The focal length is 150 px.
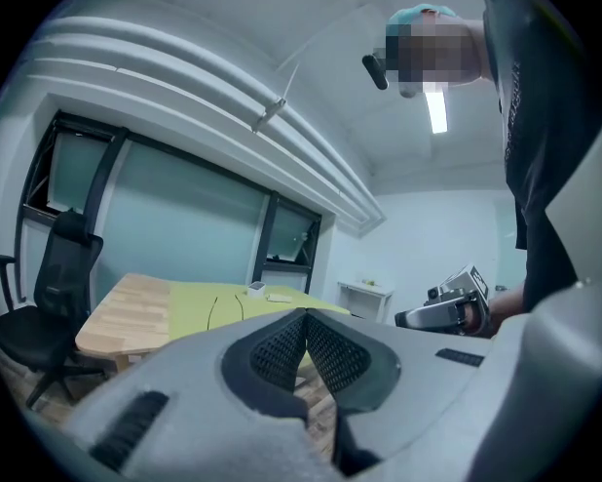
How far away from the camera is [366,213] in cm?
227.5

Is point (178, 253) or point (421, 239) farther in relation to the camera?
point (421, 239)

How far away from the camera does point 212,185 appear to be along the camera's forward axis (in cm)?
127.9

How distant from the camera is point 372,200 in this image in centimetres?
181.4

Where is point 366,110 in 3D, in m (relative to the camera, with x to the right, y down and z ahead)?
(0.914, -1.821, 1.529)

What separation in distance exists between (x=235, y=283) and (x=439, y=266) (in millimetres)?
2701

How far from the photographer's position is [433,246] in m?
1.720

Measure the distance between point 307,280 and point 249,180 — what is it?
1558 mm

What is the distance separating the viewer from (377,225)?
241.2cm

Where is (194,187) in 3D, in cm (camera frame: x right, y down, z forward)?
(-100.6, -49.2, 116.7)

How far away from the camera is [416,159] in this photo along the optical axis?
2014 mm

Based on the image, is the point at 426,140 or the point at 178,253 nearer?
the point at 178,253

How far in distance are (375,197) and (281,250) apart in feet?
6.481

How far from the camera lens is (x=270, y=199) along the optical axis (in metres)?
1.645

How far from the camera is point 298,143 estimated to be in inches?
43.95

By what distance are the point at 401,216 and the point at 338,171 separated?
144.0 cm

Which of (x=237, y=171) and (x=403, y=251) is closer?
(x=237, y=171)

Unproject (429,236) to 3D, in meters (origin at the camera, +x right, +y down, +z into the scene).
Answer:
(1.923, -0.053, 1.788)

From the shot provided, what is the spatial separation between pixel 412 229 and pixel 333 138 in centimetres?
187.1

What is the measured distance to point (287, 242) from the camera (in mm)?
2097

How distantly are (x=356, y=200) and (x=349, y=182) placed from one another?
0.998 feet
